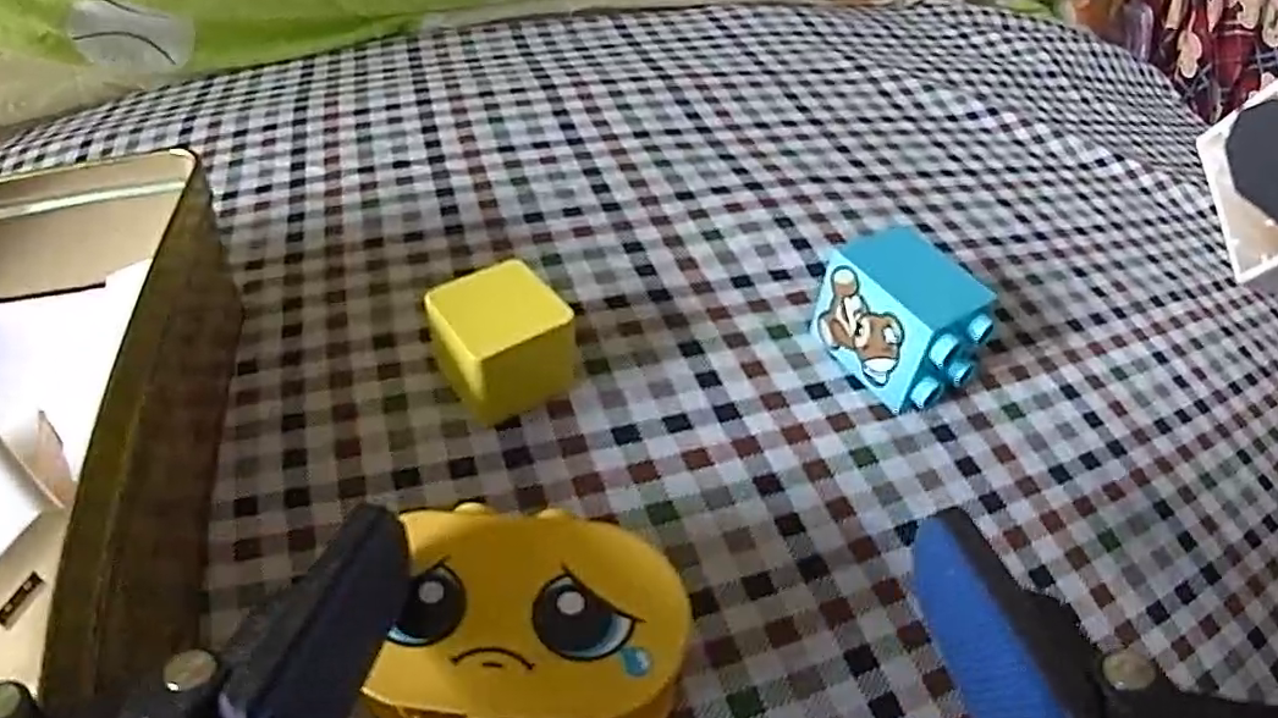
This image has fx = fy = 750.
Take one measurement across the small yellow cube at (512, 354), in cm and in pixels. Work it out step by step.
True size: about 3.8 cm
Endpoints: (477, 270), (535, 407)
Apparent size = sqrt((535 - 477)^2 + (407 - 270)^2) = 149 px
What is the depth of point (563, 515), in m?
0.126
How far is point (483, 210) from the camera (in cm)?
25.3
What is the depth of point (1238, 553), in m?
0.162
